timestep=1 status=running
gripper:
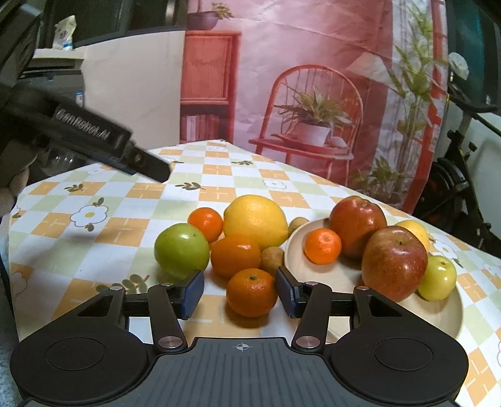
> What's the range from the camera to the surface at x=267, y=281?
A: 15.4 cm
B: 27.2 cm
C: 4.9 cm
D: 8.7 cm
A
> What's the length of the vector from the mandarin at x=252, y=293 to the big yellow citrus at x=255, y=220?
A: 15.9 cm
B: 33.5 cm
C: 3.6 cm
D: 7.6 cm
D
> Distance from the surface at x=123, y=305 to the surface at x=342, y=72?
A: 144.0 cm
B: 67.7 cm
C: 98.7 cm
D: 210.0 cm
C
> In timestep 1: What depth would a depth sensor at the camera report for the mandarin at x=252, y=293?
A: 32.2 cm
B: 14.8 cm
B
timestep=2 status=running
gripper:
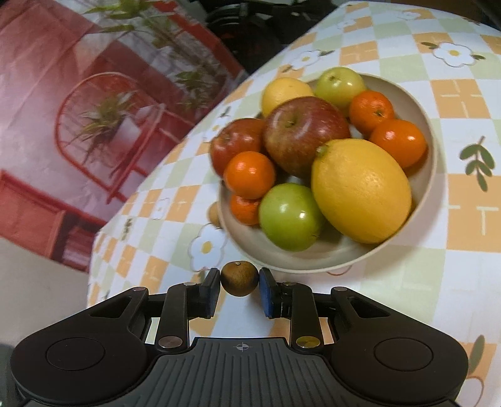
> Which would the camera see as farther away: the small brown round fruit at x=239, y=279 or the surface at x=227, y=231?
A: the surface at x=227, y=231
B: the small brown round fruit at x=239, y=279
A
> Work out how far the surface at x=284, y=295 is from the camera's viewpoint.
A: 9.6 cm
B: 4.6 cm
A
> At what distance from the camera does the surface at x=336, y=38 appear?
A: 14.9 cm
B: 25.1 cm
B
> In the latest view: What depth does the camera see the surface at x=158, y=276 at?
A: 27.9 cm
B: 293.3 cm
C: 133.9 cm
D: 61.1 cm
A
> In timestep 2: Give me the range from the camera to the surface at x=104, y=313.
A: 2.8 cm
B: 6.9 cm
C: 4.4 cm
B
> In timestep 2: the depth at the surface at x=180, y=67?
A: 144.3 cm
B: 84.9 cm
B
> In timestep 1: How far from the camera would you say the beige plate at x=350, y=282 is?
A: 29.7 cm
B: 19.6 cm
B
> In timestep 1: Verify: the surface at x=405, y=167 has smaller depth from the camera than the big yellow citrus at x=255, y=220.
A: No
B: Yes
A
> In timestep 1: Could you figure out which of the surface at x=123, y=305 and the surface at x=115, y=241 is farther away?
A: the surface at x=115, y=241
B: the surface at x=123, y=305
A
